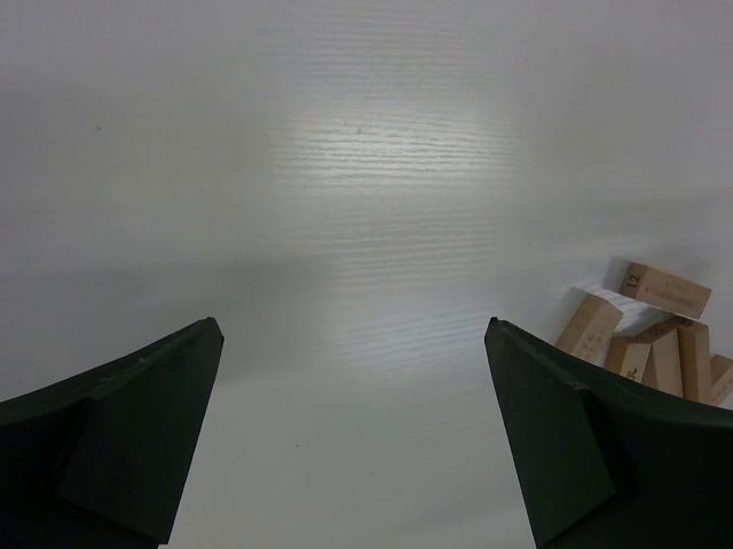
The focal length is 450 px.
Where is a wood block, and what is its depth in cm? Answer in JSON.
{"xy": [653, 286], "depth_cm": 31.1}
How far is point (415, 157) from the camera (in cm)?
24.3
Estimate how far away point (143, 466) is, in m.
0.101
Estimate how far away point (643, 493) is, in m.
0.066
